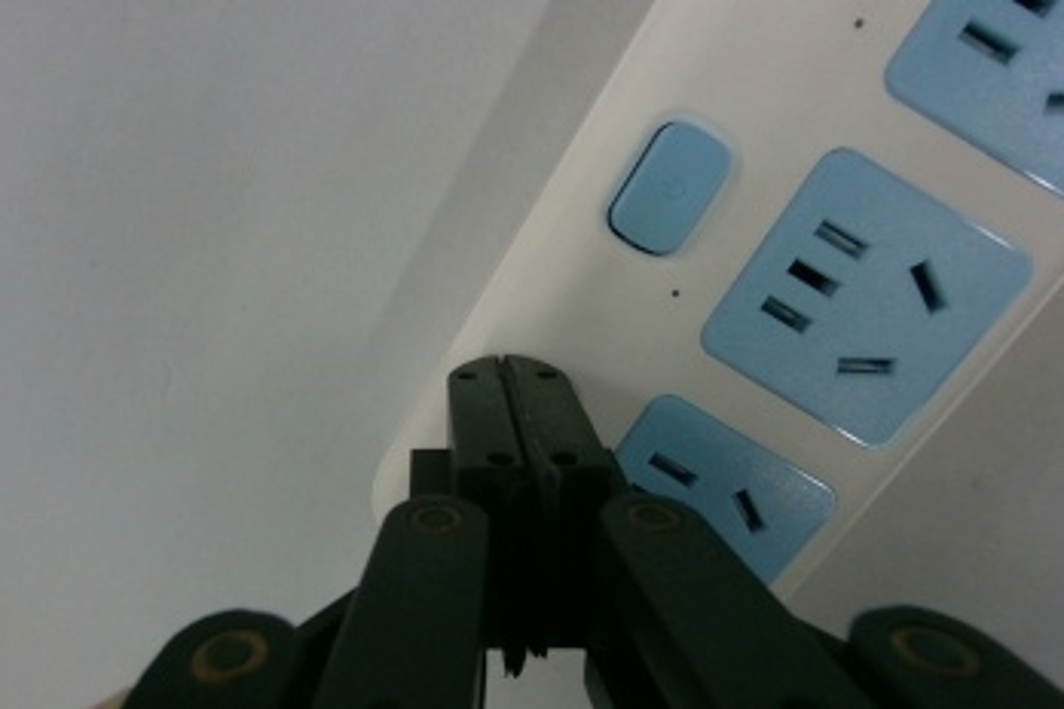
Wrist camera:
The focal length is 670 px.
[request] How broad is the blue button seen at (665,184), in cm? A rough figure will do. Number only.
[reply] 1
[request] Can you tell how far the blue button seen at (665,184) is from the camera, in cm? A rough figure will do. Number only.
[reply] 10
